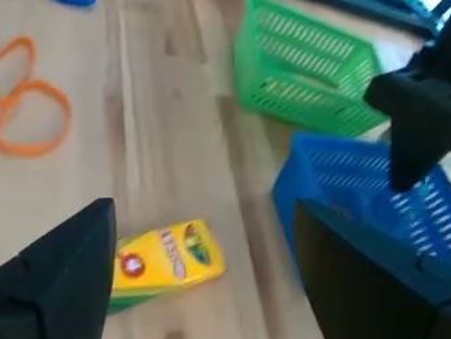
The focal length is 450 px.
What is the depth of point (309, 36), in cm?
46.4
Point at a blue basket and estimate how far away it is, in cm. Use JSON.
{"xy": [333, 173], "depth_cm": 36.5}
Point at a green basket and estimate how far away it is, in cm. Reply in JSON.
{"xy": [306, 66], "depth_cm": 48.3}
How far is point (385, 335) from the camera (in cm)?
6.9
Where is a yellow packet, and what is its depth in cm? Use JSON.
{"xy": [169, 260], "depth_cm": 27.2}
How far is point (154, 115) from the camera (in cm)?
36.1
